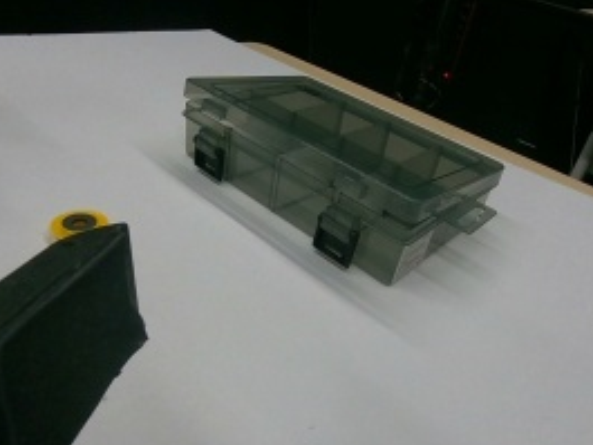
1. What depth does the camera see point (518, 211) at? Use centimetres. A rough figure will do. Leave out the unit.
38
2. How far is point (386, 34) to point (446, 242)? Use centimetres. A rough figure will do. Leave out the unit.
176
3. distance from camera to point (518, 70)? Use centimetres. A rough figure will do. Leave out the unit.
169
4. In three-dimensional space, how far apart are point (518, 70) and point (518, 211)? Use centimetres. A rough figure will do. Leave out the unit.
155
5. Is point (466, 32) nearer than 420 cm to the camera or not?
yes
